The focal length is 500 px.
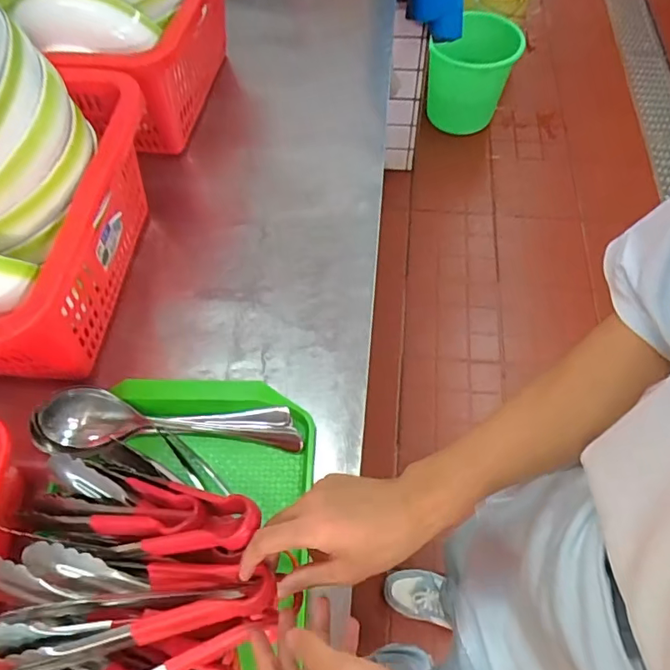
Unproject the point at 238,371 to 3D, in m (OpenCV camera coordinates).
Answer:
(-0.125, 0.047, 0.655)

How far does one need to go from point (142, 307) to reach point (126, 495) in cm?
28.8

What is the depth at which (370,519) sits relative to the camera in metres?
0.37

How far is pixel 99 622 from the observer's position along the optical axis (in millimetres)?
405

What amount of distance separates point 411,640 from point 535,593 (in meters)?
0.87

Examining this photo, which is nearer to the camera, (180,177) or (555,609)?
(555,609)

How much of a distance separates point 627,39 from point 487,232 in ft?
4.13

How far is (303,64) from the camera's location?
3.028ft

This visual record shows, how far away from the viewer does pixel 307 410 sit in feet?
2.06

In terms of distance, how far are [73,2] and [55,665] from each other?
73.5 cm

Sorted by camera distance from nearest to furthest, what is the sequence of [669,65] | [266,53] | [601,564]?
1. [601,564]
2. [266,53]
3. [669,65]

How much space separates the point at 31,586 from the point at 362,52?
0.98 meters

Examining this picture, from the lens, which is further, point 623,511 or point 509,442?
point 509,442

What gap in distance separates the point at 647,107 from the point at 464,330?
4.364ft

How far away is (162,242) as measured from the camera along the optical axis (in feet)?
2.52

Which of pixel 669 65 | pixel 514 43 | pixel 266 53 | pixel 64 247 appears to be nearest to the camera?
pixel 64 247

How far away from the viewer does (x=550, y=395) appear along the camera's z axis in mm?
372

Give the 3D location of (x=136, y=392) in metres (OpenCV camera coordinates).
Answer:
(-0.236, 0.069, 0.597)

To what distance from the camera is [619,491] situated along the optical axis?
30.6 centimetres

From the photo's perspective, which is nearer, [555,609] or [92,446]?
[555,609]

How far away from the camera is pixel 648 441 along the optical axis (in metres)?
0.29

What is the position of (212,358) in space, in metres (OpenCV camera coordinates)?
(-0.161, 0.031, 0.663)

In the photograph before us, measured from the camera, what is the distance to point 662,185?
6.195 ft
